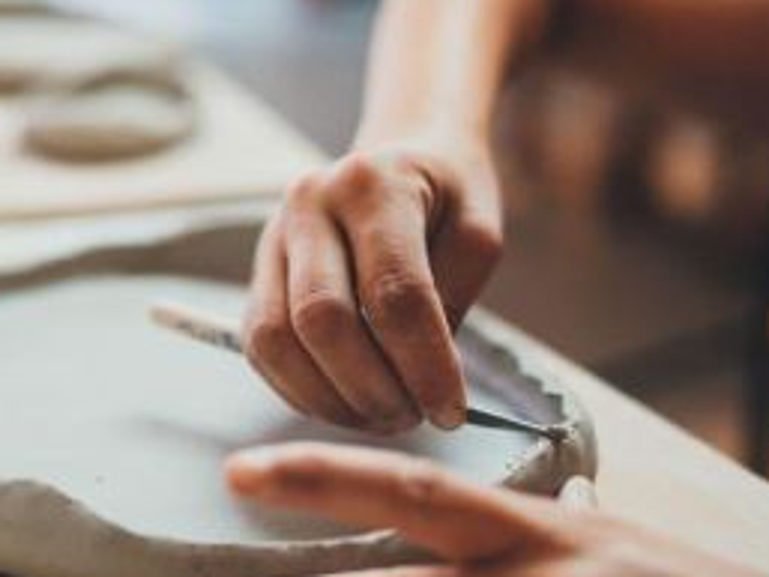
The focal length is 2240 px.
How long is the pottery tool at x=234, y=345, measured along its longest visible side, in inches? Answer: 5.8 inches
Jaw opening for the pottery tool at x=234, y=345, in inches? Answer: 0.3 inches
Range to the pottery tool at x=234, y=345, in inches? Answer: 29.6 inches
